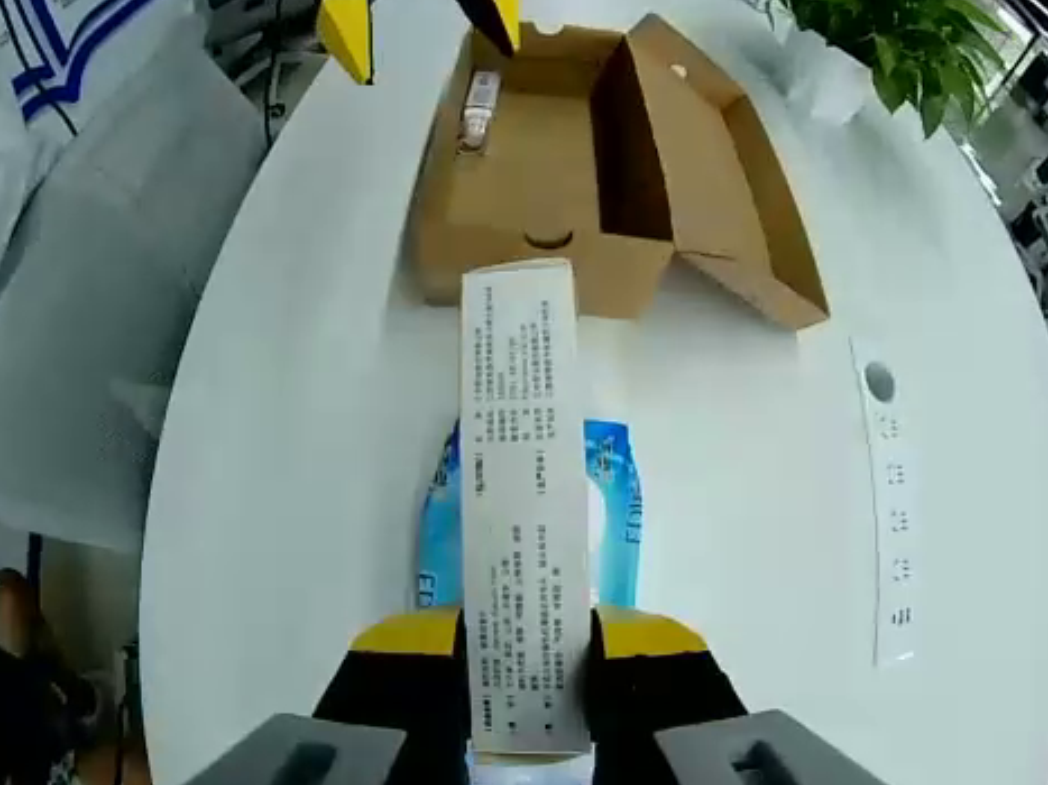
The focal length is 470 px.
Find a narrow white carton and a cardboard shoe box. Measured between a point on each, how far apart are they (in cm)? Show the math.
Narrow white carton: at (524, 481), depth ≈ 9.8 cm
Cardboard shoe box: at (624, 160), depth ≈ 35.8 cm
Offset in the image plane ≈ 23.4 cm
Depth offset = 35.8 - 9.8 = 26.0 cm
Total distance = sqrt(offset in the image plane^2 + depth offset^2) = sqrt(23.4^2 + 26.0^2) = 35.0 cm
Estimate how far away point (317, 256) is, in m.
0.346
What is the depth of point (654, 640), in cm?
8.3
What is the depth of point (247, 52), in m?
1.488
